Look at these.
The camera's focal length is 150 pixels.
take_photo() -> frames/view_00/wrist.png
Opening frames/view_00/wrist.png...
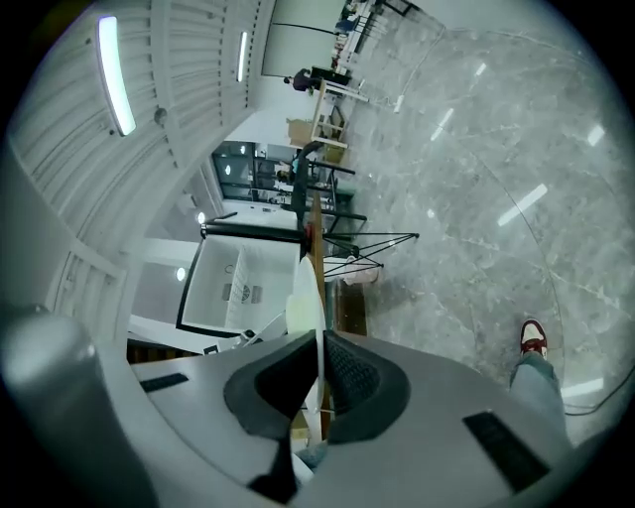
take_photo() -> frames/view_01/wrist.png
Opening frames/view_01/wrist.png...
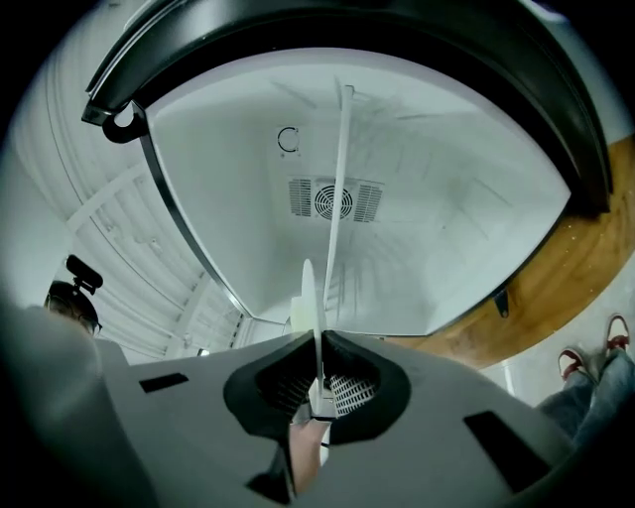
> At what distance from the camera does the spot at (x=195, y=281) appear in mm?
About 2425 mm.
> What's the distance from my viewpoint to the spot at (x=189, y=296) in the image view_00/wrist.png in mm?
The depth is 549 mm.
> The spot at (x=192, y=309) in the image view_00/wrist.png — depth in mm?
I'd say 558 mm.
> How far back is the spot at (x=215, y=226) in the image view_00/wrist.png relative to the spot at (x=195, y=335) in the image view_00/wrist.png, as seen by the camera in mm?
The spot at (x=215, y=226) in the image view_00/wrist.png is 211 mm farther back.
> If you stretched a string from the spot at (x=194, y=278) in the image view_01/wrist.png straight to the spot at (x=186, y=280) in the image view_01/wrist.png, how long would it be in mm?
Close to 209 mm.
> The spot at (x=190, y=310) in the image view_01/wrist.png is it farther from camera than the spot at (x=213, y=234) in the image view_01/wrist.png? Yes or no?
yes
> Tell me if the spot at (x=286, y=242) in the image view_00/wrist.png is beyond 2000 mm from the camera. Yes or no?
no
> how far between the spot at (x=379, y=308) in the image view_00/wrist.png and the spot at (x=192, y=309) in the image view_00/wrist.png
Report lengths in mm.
Approximately 1733 mm.
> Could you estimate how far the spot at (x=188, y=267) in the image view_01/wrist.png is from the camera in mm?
Around 2206 mm.
